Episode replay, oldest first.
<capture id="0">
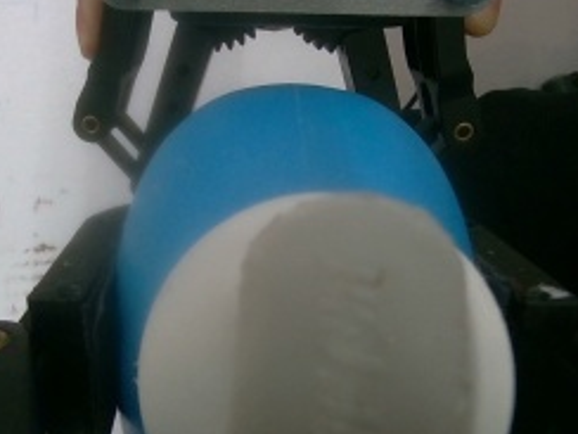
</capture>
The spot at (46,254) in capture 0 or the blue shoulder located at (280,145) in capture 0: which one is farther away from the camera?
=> the spot at (46,254) in capture 0
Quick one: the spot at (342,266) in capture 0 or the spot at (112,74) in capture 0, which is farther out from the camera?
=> the spot at (112,74) in capture 0
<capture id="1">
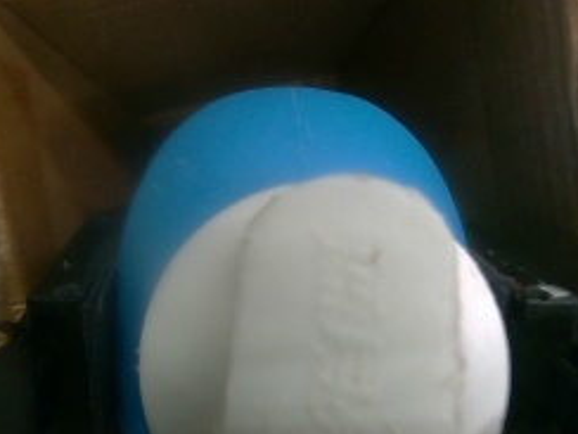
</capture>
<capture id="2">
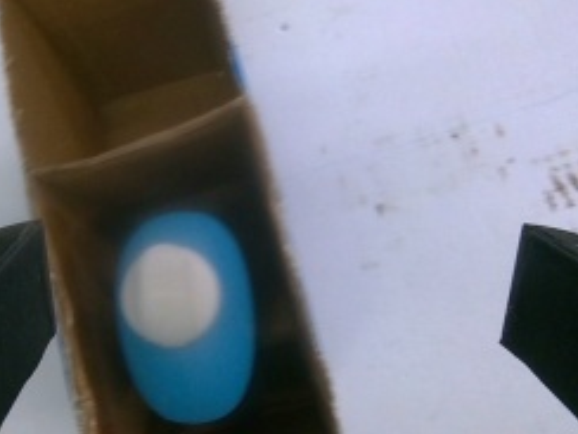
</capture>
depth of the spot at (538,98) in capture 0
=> 0.50 m
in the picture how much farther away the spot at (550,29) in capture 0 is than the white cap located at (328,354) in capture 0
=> 1.04 m
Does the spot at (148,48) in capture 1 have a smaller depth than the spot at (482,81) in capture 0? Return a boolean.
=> true
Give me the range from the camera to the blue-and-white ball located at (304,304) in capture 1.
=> 0.06 m
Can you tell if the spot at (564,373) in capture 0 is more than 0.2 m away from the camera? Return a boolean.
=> false
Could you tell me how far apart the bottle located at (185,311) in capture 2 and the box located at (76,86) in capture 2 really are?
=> 0.21 m
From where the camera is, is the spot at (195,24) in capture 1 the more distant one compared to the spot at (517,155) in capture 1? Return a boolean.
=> true
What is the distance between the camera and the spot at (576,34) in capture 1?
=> 0.08 m
